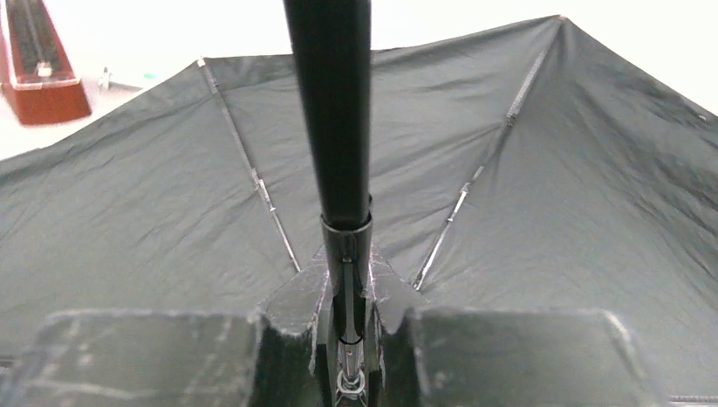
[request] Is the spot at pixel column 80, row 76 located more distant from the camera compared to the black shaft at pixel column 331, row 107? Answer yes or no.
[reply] yes
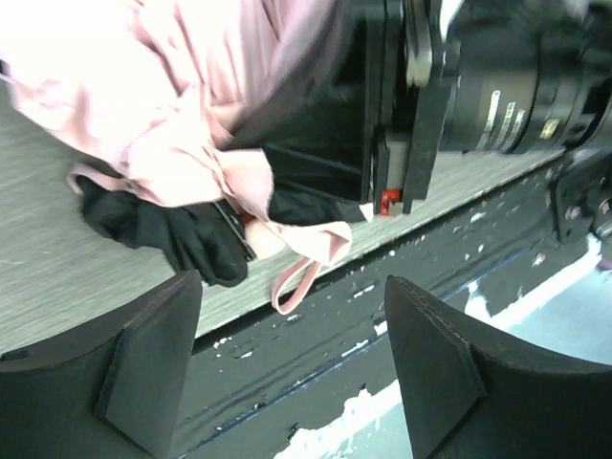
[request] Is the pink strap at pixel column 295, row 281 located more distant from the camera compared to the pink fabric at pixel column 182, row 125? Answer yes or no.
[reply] yes
